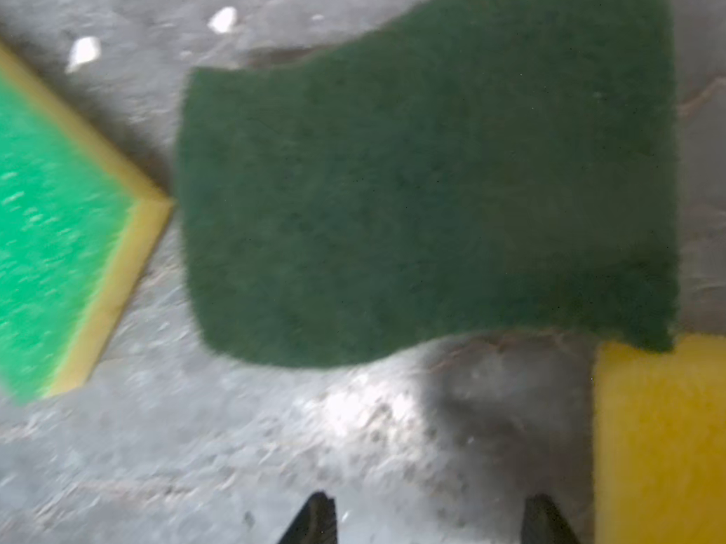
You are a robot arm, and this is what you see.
From the camera's view, which way should the scourer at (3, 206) not be slid if it is meant to get closer to the green sponge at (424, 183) sideways: right or left?
left
If you guide a person sharing the camera's view toward the scourer by clock directions, with 12 straight ahead, is it closer to 3 o'clock or 9 o'clock?
9 o'clock
